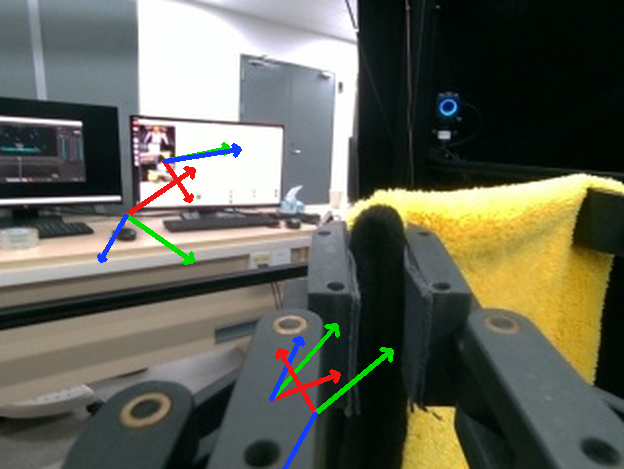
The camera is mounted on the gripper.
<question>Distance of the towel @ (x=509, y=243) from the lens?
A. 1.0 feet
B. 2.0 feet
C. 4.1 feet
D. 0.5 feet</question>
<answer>D.</answer>
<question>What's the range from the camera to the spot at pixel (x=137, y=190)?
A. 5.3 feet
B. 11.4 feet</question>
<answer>A.</answer>
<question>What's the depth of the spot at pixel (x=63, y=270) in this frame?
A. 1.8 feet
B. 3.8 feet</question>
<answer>B.</answer>
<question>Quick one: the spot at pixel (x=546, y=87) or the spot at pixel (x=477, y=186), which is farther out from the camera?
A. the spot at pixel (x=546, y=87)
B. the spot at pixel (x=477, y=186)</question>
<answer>B.</answer>
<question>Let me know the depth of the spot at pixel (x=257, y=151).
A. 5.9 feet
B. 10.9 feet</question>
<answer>A.</answer>
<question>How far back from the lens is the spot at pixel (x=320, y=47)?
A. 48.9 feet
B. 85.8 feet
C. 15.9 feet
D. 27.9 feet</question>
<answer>C.</answer>
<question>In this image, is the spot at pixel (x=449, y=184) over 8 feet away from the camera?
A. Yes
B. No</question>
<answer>B.</answer>
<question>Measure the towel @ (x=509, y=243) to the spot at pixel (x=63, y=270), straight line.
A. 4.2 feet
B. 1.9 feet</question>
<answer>A.</answer>
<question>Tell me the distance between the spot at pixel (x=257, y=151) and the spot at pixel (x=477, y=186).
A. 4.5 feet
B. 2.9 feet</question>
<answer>B.</answer>
